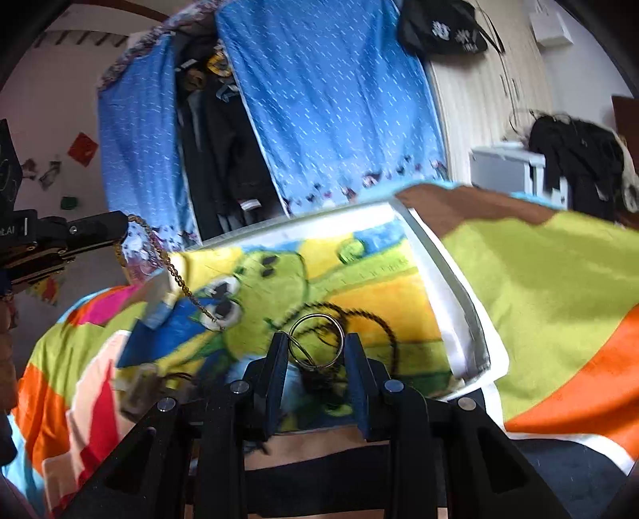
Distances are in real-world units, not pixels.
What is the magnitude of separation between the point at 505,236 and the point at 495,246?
3.1 cm

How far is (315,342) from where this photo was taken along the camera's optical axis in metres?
0.22

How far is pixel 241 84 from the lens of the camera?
2.174 feet

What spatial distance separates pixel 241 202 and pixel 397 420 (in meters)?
1.08

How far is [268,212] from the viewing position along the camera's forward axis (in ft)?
3.63

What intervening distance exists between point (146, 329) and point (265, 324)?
16.5 cm

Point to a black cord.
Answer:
[383,323]

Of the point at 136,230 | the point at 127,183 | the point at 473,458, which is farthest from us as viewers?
the point at 136,230

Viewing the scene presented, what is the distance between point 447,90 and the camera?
2.006 ft

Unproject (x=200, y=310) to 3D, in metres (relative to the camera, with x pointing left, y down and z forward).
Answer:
(0.145, 0.040, 0.283)

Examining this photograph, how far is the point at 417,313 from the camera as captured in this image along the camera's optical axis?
20.9 centimetres

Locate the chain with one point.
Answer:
[172, 268]

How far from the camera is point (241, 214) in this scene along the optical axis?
3.447 ft

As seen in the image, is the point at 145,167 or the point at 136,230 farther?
the point at 136,230

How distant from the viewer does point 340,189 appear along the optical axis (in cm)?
85.7

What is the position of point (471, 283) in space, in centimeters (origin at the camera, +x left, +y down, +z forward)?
(-15.1, 0.6, 20.3)

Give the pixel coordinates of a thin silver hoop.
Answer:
[316, 315]

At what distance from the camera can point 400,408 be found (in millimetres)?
66

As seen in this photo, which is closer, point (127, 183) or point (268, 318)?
point (268, 318)

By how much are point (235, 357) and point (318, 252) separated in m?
0.16

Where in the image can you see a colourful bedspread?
[552,288]
